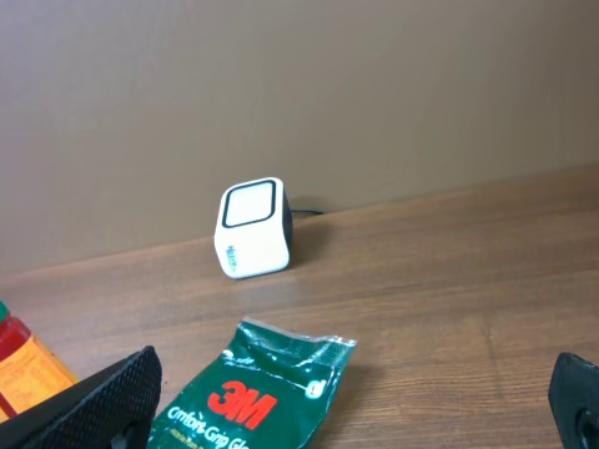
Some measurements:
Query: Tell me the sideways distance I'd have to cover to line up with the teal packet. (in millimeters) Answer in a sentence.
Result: The lateral offset of the teal packet from the gripper fingertips is 80 mm left.
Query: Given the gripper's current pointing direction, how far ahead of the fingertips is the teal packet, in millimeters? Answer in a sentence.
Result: The remaining forward travel before the fingers are even with the teal packet is 150 mm.
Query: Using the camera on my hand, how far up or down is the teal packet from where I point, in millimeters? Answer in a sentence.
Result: In the gripper frame, the vertical correction needed to align with the teal packet is 183 mm down.
